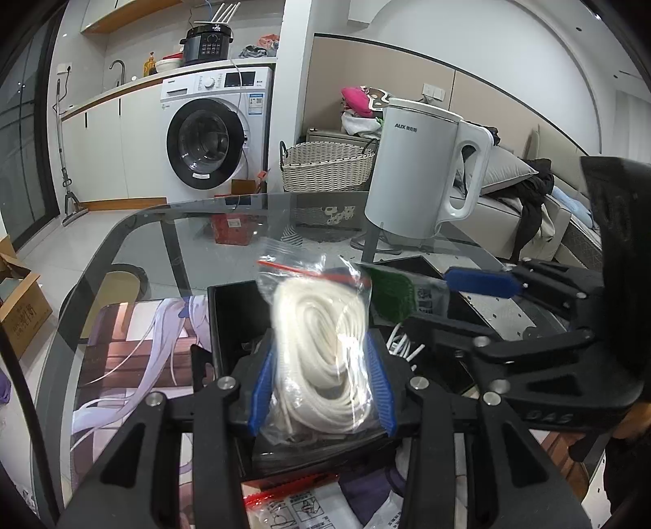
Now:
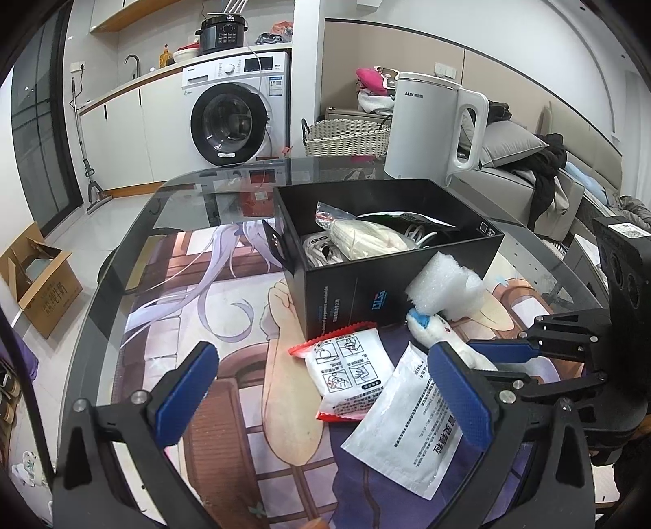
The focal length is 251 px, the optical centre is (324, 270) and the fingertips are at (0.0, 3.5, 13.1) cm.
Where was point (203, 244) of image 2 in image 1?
[144, 327]
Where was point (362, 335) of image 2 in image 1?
[321, 495]
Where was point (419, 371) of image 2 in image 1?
[394, 522]
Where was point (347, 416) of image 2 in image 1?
out of view
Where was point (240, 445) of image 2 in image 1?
out of view
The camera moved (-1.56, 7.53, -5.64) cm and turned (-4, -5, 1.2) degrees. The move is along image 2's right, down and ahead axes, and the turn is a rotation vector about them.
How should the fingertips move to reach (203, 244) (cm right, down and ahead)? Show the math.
In image 1: (144, 327)
Lens distortion: too large to triangulate
Depth by eye ≈ 26.9 cm
Right of the camera ≈ -14.2 cm
Down from the camera ≈ -3.1 cm
Offset = (right, down, depth) − fingertips = (-14.2, -3.1, 26.9) − (0.0, 3.5, 13.1) = (-14.2, -6.6, 13.8) cm
Between the fingers? no
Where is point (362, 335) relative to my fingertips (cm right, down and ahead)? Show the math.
In image 1: (321, 495)
Lens distortion: too large to triangulate
Depth by eye ≈ 15.9 cm
Right of the camera ≈ 2.5 cm
Down from the camera ≈ 4.3 cm
Offset = (right, down, depth) − fingertips = (2.5, 4.3, 15.9) − (0.0, 3.5, 13.1) = (2.5, 0.8, 2.8) cm
Between the fingers? no
